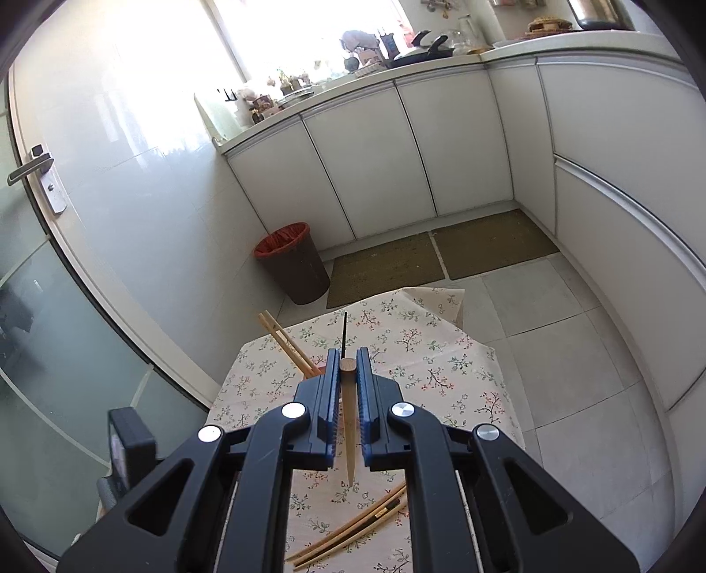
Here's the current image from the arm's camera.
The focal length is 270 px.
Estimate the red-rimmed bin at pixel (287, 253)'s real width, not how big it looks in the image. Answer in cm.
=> The red-rimmed bin at pixel (287, 253): about 21.9 cm.
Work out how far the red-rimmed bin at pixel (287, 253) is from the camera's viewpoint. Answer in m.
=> It's roughly 1.036 m from the lens.
